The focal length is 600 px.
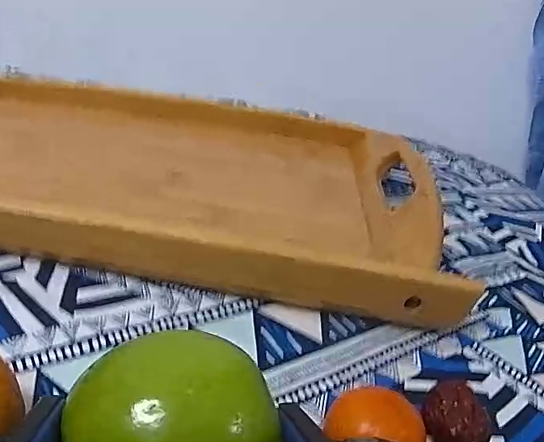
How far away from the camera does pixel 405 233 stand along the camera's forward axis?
12.21 inches

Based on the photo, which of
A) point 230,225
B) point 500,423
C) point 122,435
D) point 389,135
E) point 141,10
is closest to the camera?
point 122,435

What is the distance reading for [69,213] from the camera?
0.26m

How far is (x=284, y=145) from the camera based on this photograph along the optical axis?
46.3 centimetres

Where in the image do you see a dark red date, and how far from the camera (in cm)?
(458, 418), 20.4 cm

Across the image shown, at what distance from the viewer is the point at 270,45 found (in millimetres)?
724

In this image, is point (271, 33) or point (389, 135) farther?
point (271, 33)

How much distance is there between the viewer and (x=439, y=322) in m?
0.27

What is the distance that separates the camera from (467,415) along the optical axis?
0.676 ft

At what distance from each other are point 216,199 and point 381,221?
9.5 cm

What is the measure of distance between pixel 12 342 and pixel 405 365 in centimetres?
16.4

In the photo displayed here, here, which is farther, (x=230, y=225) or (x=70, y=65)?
(x=70, y=65)

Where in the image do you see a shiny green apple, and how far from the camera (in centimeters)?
[171,438], 10.7 centimeters

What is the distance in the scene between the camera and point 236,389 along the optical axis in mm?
118

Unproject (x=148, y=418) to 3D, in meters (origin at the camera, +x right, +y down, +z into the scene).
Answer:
(-0.023, 0.037, 0.108)

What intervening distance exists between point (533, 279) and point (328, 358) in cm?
19.3

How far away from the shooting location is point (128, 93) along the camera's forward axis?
1.598 ft

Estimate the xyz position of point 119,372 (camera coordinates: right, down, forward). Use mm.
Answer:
(-31, 31, 117)

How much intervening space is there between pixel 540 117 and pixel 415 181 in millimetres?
482
